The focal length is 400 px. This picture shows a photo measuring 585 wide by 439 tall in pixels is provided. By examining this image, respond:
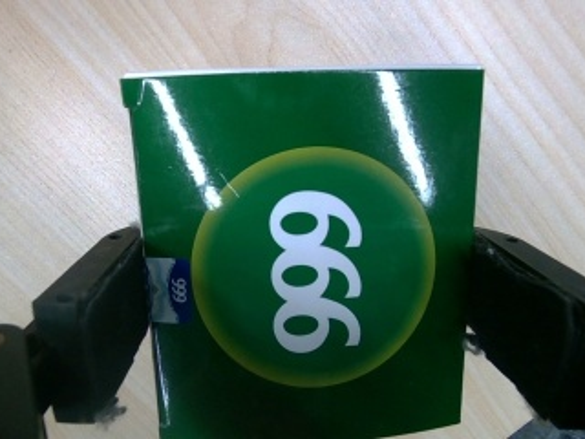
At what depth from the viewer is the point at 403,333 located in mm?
88

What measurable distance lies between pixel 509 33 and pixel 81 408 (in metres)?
0.184

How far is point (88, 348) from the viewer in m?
0.062

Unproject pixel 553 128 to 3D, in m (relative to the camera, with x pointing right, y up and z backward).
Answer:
(0.107, 0.037, -0.169)

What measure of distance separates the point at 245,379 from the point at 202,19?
4.96 inches

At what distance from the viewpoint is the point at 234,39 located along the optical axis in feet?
0.484

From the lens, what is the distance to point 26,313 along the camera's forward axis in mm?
160

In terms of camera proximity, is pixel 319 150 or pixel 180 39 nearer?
pixel 319 150

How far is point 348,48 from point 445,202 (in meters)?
0.093

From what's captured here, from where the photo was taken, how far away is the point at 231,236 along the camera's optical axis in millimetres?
80

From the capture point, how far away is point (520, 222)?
17.6 cm

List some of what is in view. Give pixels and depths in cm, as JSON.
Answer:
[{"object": "green box", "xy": [304, 247], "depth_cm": 8.2}]

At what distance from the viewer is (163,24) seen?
14.4 centimetres

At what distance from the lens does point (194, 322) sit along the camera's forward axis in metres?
0.083

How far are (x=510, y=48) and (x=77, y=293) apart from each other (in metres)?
0.174

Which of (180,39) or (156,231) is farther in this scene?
(180,39)

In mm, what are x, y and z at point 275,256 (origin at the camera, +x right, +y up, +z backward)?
(-4, -8, -82)

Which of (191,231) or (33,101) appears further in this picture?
(33,101)
